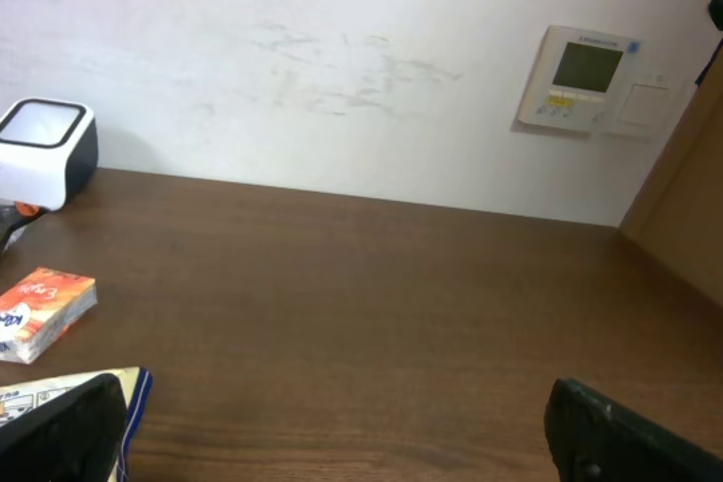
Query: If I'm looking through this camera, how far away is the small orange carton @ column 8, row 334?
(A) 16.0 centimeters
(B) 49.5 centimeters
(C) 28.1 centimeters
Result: C
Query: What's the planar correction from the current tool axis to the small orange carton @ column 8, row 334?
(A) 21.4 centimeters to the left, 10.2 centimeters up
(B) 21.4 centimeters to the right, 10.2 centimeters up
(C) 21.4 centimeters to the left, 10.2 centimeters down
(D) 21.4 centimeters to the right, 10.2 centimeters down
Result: C
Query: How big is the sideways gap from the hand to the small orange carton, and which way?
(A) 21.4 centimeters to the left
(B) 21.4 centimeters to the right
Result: A
